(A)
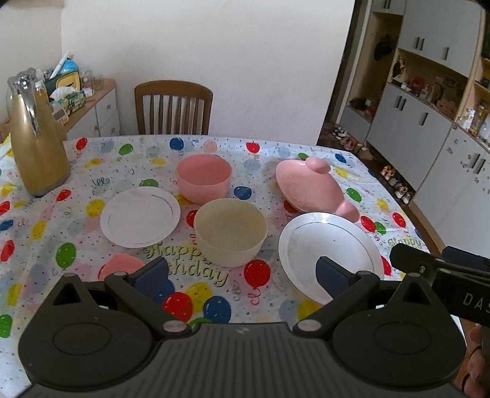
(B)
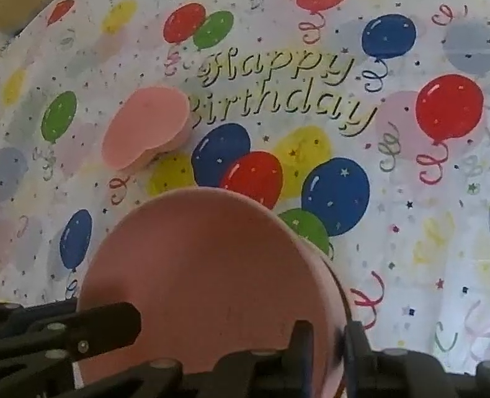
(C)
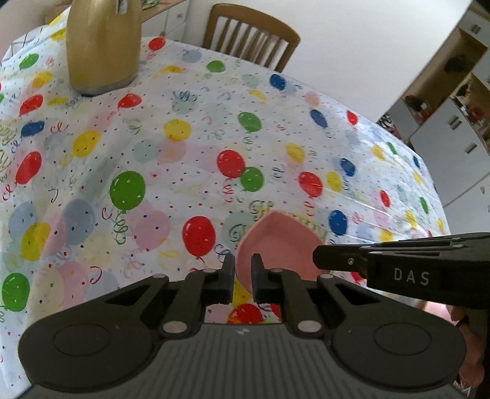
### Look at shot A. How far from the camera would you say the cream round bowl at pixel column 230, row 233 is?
I'd say 15.2 in.

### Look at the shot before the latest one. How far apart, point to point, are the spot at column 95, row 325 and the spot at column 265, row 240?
Looks like 2.9 in.

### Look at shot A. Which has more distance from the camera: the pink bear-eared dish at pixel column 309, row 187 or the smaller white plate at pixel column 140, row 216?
The pink bear-eared dish is deeper.

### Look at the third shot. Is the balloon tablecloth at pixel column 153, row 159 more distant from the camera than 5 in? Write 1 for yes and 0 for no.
1

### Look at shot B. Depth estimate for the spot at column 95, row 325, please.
Close to 6.5 in.

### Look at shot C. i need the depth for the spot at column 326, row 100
20.0 in or so.

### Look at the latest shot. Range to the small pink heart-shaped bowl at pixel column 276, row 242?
About 7.2 in.

